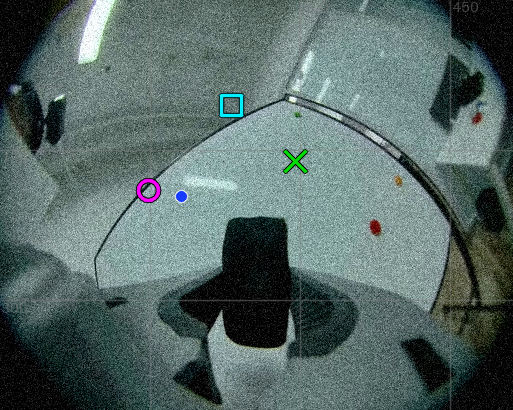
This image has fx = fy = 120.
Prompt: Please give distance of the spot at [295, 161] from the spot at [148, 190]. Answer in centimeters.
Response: 46.9 cm.

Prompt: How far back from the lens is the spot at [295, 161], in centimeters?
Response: 28.5 cm.

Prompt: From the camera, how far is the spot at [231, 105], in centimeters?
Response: 156.8 cm.

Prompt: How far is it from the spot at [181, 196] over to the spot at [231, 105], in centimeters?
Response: 202.9 cm.

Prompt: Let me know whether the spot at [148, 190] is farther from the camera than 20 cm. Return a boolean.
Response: True

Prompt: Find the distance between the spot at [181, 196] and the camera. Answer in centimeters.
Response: 29.1 cm.

